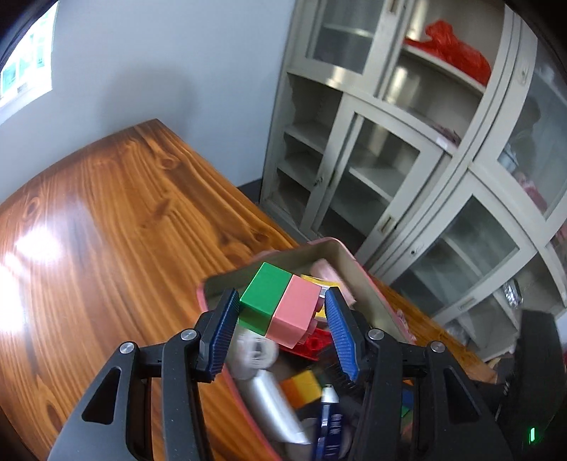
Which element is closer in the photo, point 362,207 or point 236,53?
point 236,53

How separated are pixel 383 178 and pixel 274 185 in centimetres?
71.9

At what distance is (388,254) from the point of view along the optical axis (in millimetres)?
890

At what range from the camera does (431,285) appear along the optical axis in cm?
86.8

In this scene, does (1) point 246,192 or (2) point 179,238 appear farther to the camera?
(1) point 246,192

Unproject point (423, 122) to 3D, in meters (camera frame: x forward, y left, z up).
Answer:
(0.575, -0.511, 0.409)

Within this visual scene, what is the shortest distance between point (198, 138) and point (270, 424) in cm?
94.5

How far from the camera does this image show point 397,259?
0.871 metres

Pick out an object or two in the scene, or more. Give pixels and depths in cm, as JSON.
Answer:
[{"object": "green-and-pink block", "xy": [280, 305], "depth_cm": 11.1}]

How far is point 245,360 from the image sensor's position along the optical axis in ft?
0.550

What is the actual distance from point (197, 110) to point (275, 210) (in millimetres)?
829

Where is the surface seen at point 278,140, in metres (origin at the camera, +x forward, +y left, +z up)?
(1.127, 0.012, 0.535)

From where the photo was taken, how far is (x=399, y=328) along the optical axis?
207 millimetres

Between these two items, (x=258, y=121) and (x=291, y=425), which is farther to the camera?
(x=258, y=121)

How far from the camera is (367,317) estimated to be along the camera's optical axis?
255 millimetres

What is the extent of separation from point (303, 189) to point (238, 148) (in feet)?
1.953

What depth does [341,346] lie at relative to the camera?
0.081 metres

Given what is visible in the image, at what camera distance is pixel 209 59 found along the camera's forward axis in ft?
1.850
